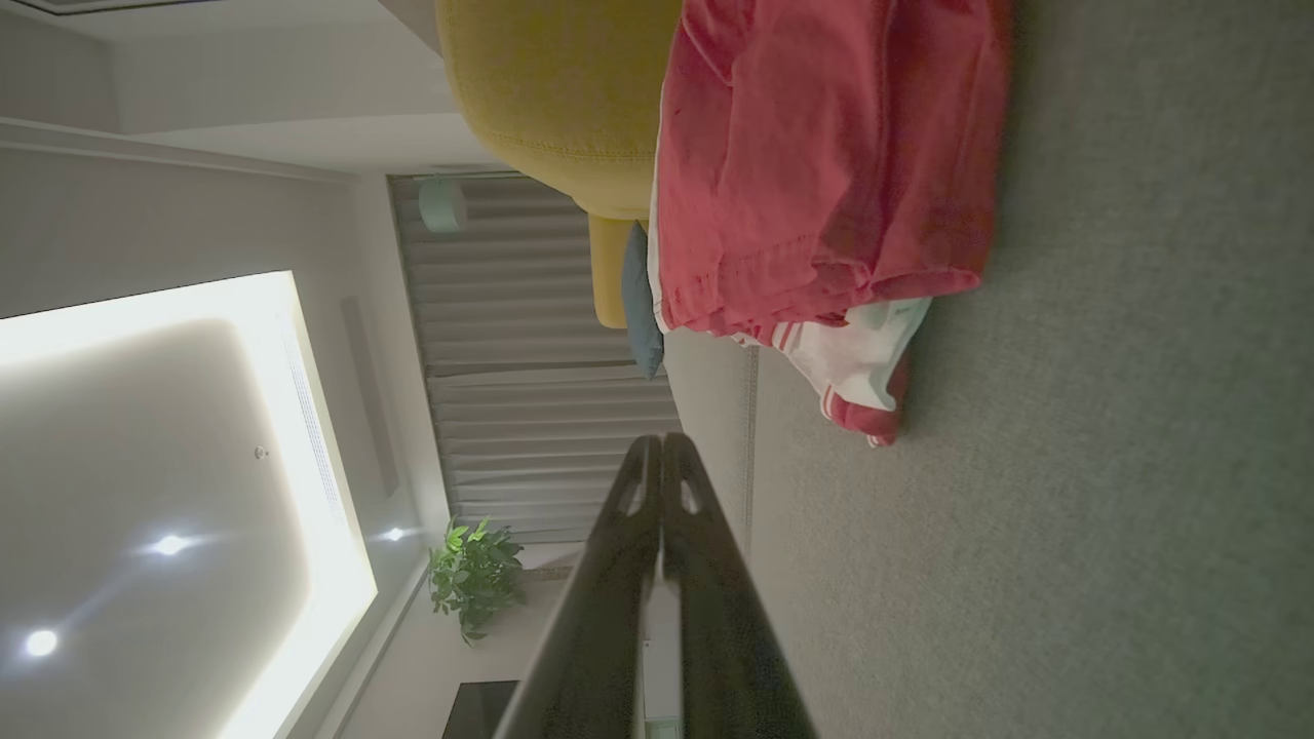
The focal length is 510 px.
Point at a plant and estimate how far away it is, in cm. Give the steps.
Position in the image: (476, 591)
Endpoints: (434, 610), (513, 543)
Span in pixels = sqrt((513 - 434)**2 + (610 - 543)**2) = 104 px
Real span ~ 70.2 cm
Depth = focal length * real span / span in pixels = 510 * 70.2 / 104 = 344.2 cm
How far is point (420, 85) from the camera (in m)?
1.61
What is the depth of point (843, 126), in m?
0.16
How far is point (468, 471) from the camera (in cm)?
421.1
